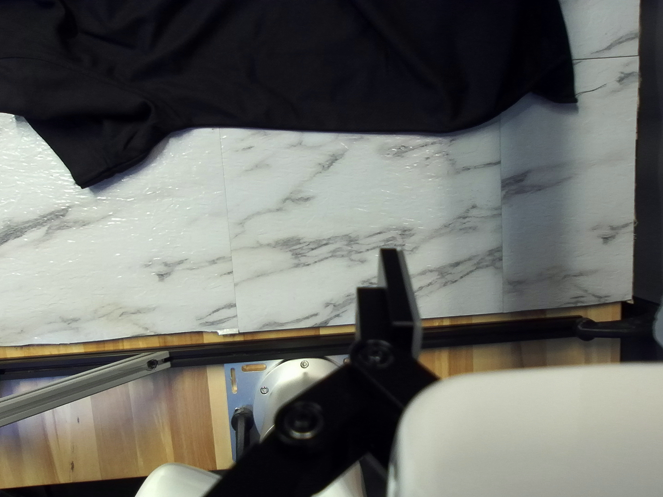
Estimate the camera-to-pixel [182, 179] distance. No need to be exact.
I'd estimate 53cm.
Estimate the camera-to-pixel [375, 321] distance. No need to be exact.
I'd estimate 12cm.
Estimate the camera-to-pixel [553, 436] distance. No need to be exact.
I'd estimate 6cm.
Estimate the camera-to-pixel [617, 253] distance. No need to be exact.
I'd estimate 57cm.
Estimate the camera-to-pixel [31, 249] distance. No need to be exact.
I'd estimate 54cm.
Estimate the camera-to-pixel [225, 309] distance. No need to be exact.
I'd estimate 56cm.
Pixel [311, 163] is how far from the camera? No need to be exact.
Pixel [311, 163] sits about 53cm away.
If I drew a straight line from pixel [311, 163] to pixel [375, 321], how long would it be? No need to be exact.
Best guess: 43cm.
